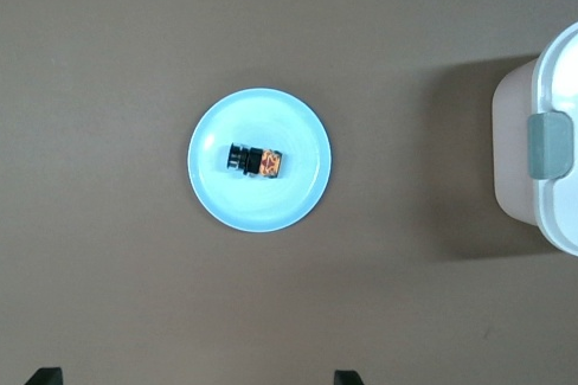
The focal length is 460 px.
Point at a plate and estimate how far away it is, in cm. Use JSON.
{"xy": [264, 119], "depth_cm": 60.0}
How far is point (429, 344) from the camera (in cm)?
63.6
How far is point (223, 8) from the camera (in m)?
0.59
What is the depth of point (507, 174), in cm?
55.4
